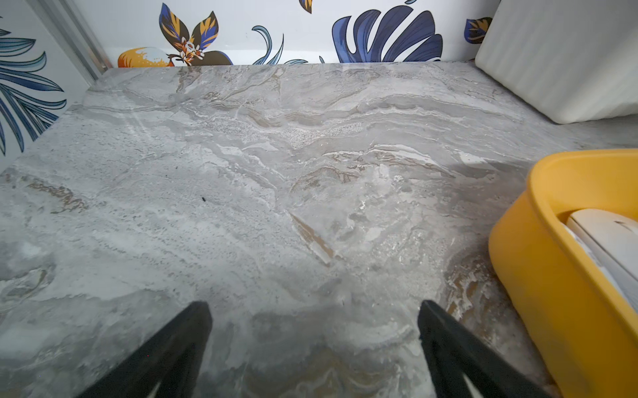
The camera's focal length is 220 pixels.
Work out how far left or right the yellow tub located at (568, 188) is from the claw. Taken left-right from the claw, the yellow tub is located 17.2 cm to the right.
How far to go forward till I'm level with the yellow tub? The approach-axis offset between the TCP and the yellow tub is 7.3 cm.
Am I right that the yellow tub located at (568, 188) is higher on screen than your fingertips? Yes.
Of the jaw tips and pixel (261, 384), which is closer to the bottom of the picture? Pixel (261, 384) is closer to the bottom edge than the jaw tips.
